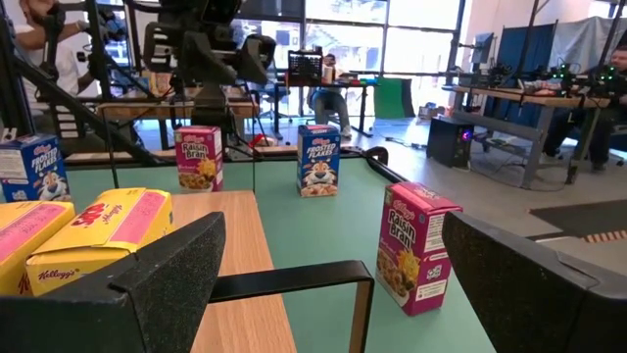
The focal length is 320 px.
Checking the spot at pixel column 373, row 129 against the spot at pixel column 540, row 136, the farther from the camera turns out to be the spot at pixel column 373, row 129.
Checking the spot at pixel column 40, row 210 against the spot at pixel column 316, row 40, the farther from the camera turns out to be the spot at pixel column 316, row 40.
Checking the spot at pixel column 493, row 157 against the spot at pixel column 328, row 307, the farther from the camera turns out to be the spot at pixel column 493, row 157.
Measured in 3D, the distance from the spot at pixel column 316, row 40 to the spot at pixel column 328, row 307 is 4.39 m.
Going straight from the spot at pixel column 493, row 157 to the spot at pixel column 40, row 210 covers 4.12 m.
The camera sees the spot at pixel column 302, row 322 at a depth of 0.32 m.
